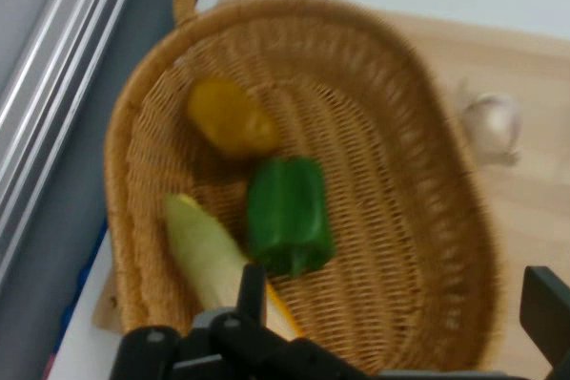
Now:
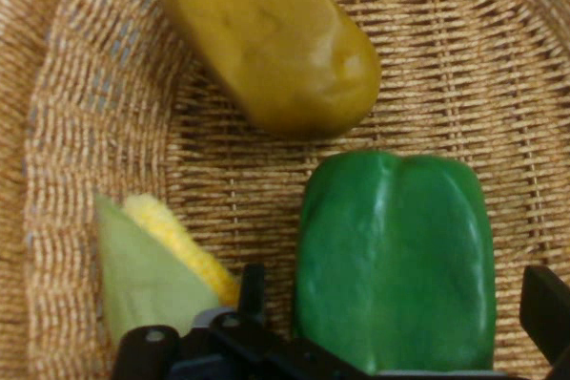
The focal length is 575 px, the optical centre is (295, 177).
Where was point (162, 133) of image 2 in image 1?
[184, 173]
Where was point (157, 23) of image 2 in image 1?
[177, 124]
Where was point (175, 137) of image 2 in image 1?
[190, 175]
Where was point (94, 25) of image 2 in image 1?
[149, 125]
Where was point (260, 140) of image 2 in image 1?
[230, 172]
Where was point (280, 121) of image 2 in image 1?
[236, 155]
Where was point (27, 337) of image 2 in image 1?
[134, 253]
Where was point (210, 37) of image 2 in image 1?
[202, 123]
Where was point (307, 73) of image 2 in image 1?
[245, 133]
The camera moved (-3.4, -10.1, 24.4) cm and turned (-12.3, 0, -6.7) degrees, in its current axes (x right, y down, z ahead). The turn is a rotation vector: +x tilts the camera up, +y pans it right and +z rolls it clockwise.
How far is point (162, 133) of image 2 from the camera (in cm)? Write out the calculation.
In image 1: (184, 173)
Lens distortion: small
Corrected for the turn = (184, 173) rotated by (12.3, 0, 6.7) degrees = (190, 34)
Disparity in y = 34 - 133 = -99 px
Pixels from centre = 34 - 177 = -143 px
Depth = (focal length * move down - pixels from centre * move ahead) / disparity = (575 * (-10.1) - (-143) * 24.4) / (-99) = (-5807.5 - (-3489.2)) / (-99) = -2318.3 / (-99) = 23.4 cm
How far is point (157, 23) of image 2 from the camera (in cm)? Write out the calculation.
In image 1: (177, 124)
Lens distortion: small
Corrected for the turn = (177, 124) rotated by (12.3, 0, 6.7) degrees = (186, -19)
Disparity in y = -19 - 23 = -42 px
Pixels from centre = -19 - 177 = -196 px
Depth = (focal length * move down - pixels from centre * move ahead) / disparity = (575 * (-10.1) - (-196) * 24.4) / (-42) = (-5807.5 - (-4782.4)) / (-42) = -1025.1 / (-42) = 24.4 cm
